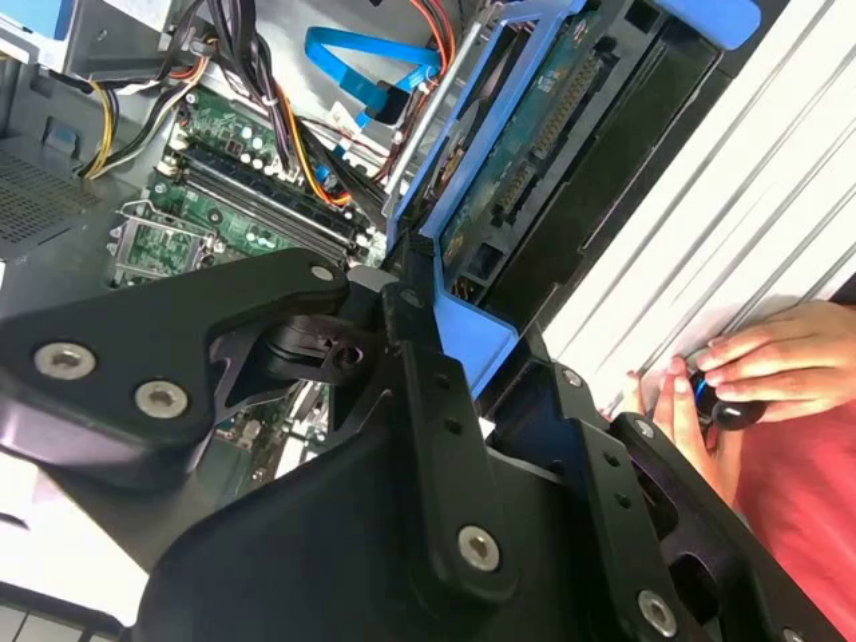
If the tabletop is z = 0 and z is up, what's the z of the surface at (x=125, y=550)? Its height is 374 mm.
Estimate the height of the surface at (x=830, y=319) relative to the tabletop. It's 35 mm up.
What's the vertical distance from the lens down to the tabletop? The camera is at 415 mm.
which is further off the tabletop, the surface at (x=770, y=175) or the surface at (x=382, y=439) The surface at (x=382, y=439) is higher.
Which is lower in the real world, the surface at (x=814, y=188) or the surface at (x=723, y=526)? It's the surface at (x=814, y=188).
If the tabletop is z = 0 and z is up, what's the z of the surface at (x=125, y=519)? Its height is 371 mm.
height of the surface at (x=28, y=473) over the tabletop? Its height is 368 mm.
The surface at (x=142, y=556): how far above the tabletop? It's 375 mm up.
